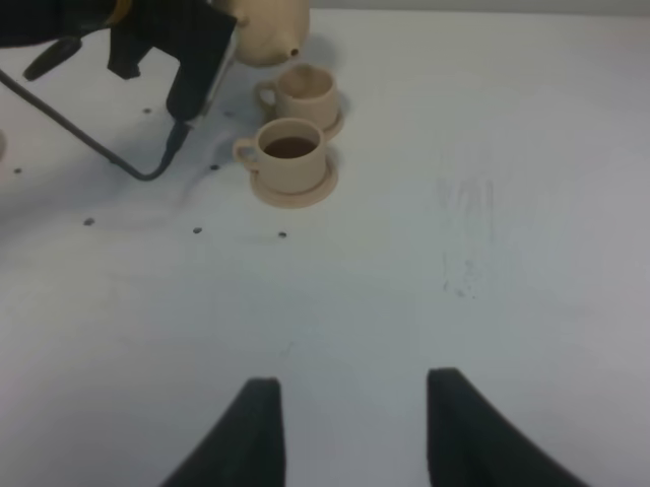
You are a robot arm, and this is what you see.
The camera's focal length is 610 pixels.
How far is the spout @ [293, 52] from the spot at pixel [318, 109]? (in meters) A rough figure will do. 0.07
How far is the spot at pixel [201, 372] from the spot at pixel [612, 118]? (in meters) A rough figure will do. 0.42
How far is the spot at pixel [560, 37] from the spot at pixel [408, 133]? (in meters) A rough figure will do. 0.23
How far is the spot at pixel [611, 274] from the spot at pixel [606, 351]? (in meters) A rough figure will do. 0.07
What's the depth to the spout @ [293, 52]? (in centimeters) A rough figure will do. 46
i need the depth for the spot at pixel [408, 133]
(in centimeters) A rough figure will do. 55
